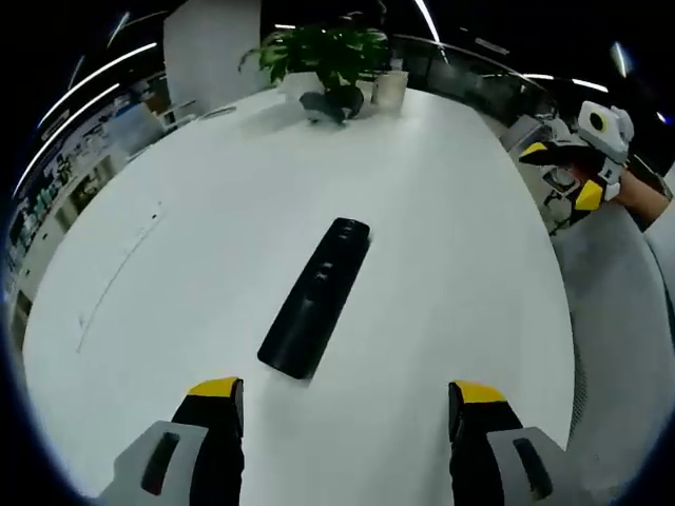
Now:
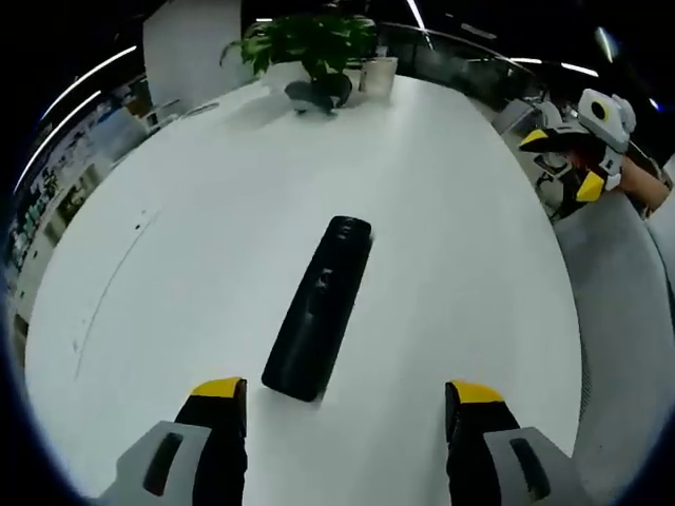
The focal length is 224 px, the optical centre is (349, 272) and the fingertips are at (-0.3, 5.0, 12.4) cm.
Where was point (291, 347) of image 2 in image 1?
[288, 328]
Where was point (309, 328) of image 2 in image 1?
[307, 312]
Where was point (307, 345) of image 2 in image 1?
[304, 327]
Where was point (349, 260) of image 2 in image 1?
[348, 257]
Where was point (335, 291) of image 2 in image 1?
[332, 283]
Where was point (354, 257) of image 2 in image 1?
[353, 255]
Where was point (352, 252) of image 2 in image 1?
[351, 250]
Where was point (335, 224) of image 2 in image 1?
[337, 224]
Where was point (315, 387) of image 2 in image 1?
[307, 364]
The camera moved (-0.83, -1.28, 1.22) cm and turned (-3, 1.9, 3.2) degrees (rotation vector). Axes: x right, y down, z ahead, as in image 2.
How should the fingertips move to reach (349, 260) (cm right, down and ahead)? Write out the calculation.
In image 1: (348, 257)
Lens distortion: small
Corrected for the turn = (348, 257) rotated by (3, -1.9, -3.2) degrees = (339, 245)
Disparity in y = 245 - 260 = -15 px
Pixels from centre = 245 - 272 = -27 px
Depth = (focal length × move down - pixels from centre × move ahead) / disparity = (224 × (-1.28) - (-27) × 1.22) / (-15) = (-286.72 - (-32.94)) / (-15) = -253.78 / (-15) = 16.9 cm
Right of the camera = (x - centre x) × depth / focal length = (349 - 349) × 16.9 / 224 = 0.0 cm
Down from the camera = (y - centre y) × depth / focal length = (260 - 272) × 16.9 / 224 = -0.9 cm
Offset = (right, down, depth) - fingertips = (0.0, -0.9, 16.9) - (-0.3, 5.0, 12.4) = (0.3, -5.9, 4.5) cm
Would the fingertips close on that exact spot? no
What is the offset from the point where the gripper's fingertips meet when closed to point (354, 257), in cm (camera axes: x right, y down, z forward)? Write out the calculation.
In image 1: (353, 255)
Lens distortion: small
Corrected for the turn = (353, 255) rotated by (3, -1.9, -3.2) degrees = (344, 243)
Disparity in y = 243 - 257 = -14 px
Pixels from centre = 243 - 272 = -29 px
Depth = (focal length × move down - pixels from centre × move ahead) / disparity = (224 × (-1.28) - (-29) × 1.22) / (-14) = (-286.72 - (-35.38)) / (-14) = -251.34 / (-14) = 18.0 cm
Right of the camera = (x - centre x) × depth / focal length = (354 - 349) × 18.0 / 224 = 0.4 cm
Down from the camera = (y - centre y) × depth / focal length = (257 - 272) × 18.0 / 224 = -1.2 cm
Offset = (right, down, depth) - fingertips = (0.4, -1.2, 18.0) - (-0.3, 5.0, 12.4) = (0.7, -6.2, 5.6) cm
Would the fingertips close on that exact spot? no
